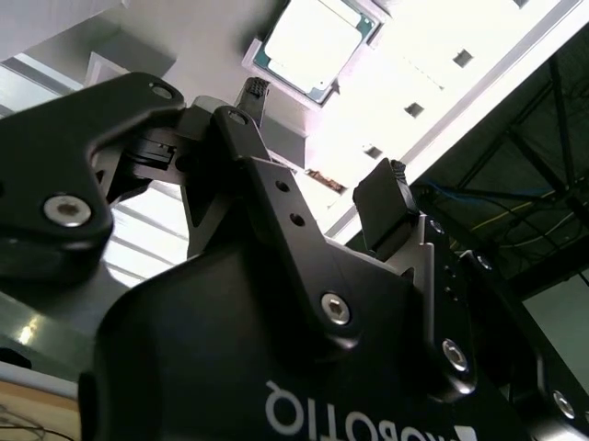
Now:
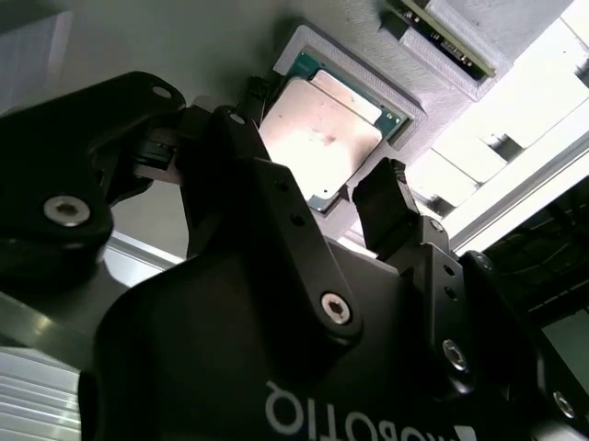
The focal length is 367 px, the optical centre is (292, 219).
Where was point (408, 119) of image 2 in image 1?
[380, 24]
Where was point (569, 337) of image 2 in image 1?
[564, 302]
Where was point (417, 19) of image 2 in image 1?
out of view
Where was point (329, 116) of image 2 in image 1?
[323, 20]
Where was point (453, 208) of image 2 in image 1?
[422, 108]
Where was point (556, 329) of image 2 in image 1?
[552, 295]
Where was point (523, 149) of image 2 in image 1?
[473, 56]
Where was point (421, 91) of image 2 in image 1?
[391, 4]
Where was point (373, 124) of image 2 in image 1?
[355, 27]
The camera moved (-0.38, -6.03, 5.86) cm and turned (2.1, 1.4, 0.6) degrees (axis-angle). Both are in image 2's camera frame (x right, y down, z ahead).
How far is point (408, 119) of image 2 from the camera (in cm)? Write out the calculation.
Same point in image 1: (380, 24)
Lens distortion: small
With the camera's turn undone = (380, 24) rotated by (-2.1, -1.4, -0.6) degrees = (367, 41)
Parallax in y = 41 - 119 = -78 px
Pixels from centre = 41 - 219 = -178 px
Depth = (focal length * move down - pixels from centre * move ahead) / parallax = (367 * (-6.03) - (-178) * 5.86) / (-78) = (-2213.01 - (-1043.08)) / (-78) = -1169.93 / (-78) = 15.0 cm
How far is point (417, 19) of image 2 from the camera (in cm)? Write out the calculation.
Same point in image 1: out of view, so can't triangulate
Estimated depth ≈ 10.9 cm
